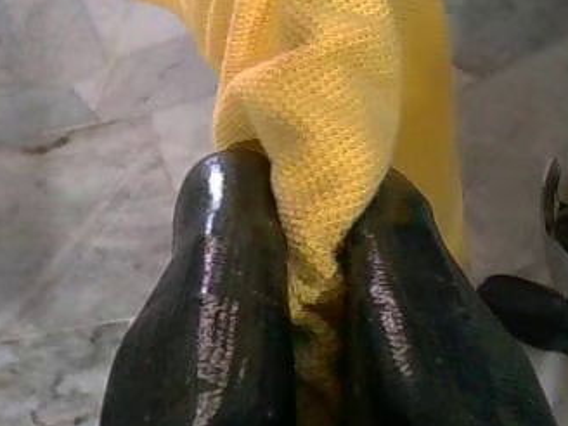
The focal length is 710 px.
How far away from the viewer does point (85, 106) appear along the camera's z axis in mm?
1035

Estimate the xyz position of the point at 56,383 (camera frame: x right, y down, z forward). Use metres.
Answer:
(-0.282, 0.210, 0.879)

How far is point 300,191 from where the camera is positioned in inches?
2.84

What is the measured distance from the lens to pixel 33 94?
1.059 meters

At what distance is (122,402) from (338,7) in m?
0.052

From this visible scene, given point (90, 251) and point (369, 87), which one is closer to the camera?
point (369, 87)

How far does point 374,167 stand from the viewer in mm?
74

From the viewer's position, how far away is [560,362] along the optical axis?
782mm

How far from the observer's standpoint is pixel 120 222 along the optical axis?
952 mm

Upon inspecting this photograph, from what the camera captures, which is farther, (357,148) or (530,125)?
(530,125)

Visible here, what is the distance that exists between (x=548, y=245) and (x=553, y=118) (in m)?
0.431

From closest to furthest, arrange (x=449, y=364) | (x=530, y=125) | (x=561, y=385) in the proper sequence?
1. (x=449, y=364)
2. (x=561, y=385)
3. (x=530, y=125)

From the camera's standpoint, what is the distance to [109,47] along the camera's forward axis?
3.521 ft

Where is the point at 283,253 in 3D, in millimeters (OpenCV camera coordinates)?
(0, 4, 69)

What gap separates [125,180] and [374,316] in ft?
3.082

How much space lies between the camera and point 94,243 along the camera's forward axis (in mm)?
945

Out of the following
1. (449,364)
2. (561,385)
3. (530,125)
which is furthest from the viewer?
(530,125)

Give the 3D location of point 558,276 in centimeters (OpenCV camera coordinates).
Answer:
(21.3, 4.8, 56.3)

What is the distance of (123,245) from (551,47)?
642mm

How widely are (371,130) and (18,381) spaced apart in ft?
2.978

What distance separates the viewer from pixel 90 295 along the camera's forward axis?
91.7cm

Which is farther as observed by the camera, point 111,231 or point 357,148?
point 111,231

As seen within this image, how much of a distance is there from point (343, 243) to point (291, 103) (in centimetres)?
1.6
